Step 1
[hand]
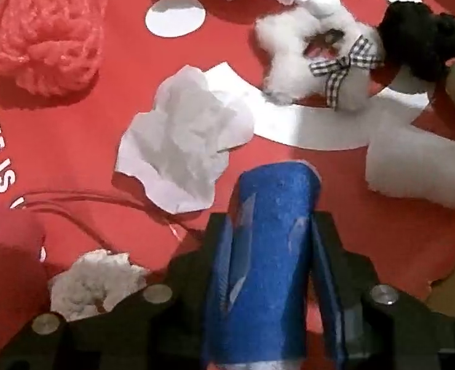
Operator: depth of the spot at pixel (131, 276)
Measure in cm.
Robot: about 12.7 centimetres
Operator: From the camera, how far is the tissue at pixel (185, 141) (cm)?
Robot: about 14.1 centimetres
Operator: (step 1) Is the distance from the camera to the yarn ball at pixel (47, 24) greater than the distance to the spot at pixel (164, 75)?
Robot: no
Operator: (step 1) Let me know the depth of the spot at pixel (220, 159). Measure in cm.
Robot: about 14.4 centimetres
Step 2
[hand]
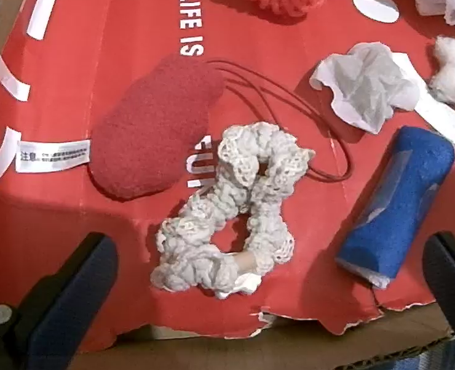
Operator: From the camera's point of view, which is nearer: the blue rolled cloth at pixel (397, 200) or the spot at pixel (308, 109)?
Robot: the blue rolled cloth at pixel (397, 200)
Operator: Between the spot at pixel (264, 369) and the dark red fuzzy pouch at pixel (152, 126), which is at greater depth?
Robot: the dark red fuzzy pouch at pixel (152, 126)
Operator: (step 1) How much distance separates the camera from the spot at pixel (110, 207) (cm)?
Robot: about 15.3 centimetres
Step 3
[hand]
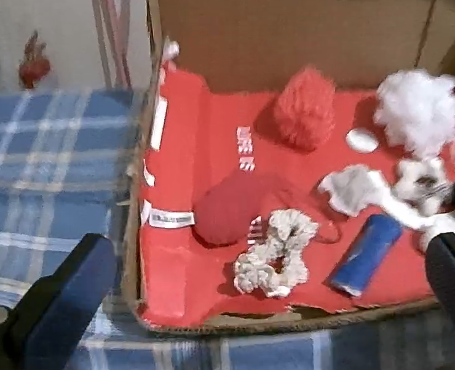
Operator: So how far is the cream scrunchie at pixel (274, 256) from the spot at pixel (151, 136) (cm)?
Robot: about 13.4 centimetres
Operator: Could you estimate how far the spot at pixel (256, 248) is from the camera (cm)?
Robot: about 26.7 centimetres
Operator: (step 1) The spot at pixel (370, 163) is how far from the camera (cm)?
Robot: about 13.5 centimetres
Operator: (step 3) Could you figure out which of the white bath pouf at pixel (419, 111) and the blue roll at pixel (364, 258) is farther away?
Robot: the white bath pouf
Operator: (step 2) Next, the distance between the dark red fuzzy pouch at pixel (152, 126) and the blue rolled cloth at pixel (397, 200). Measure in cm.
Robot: about 10.4 centimetres
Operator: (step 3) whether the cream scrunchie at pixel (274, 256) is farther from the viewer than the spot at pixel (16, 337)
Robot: yes
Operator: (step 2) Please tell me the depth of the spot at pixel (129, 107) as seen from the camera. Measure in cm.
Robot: about 15.2 centimetres
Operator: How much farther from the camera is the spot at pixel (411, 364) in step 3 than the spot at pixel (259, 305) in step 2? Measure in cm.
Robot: 8.2 centimetres
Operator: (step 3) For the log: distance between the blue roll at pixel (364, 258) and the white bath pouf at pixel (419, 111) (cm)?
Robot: about 15.8 centimetres
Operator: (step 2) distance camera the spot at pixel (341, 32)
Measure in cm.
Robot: about 19.8 centimetres
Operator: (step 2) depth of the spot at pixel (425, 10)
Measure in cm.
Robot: about 19.3 centimetres
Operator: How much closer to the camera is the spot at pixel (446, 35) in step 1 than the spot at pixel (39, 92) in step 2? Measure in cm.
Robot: 2.7 centimetres
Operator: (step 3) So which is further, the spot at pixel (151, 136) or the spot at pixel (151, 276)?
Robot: the spot at pixel (151, 136)
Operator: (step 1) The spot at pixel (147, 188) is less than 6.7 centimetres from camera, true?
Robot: no
